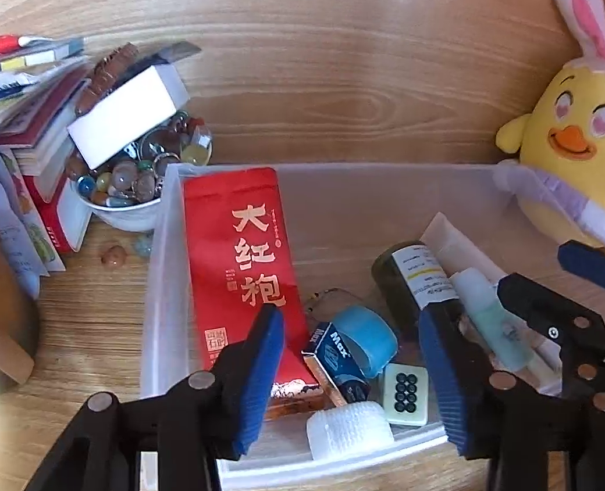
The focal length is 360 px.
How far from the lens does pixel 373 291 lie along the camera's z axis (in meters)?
0.234

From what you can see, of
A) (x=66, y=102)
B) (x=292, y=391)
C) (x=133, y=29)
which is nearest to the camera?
(x=292, y=391)

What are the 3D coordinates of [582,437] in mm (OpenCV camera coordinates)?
(60, 45, 52)

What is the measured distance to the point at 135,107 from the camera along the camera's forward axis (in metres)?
0.190

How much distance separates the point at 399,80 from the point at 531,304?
0.738ft

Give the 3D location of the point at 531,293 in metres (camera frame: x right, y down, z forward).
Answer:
(0.099, 0.023, 0.132)

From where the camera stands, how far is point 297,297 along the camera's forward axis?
18.3 centimetres

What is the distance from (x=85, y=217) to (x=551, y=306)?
0.303 meters

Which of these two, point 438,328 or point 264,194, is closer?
point 438,328

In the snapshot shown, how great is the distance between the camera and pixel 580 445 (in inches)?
2.05

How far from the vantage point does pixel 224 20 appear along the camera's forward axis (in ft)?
0.726

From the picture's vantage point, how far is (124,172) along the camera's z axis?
206 millimetres

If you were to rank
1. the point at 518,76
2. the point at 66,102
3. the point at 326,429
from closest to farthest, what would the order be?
the point at 326,429, the point at 66,102, the point at 518,76

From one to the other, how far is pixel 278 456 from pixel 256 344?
10.2cm

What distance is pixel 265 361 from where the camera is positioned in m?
0.098

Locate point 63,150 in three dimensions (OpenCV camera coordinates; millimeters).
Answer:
(-171, -62, 203)

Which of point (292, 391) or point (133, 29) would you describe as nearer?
point (292, 391)

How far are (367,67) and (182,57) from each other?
0.150 meters

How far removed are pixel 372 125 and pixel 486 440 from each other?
0.951ft

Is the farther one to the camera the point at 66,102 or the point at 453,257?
the point at 453,257

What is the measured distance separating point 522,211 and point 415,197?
95mm

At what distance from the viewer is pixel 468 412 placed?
0.068 metres

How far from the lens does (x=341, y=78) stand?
0.885ft
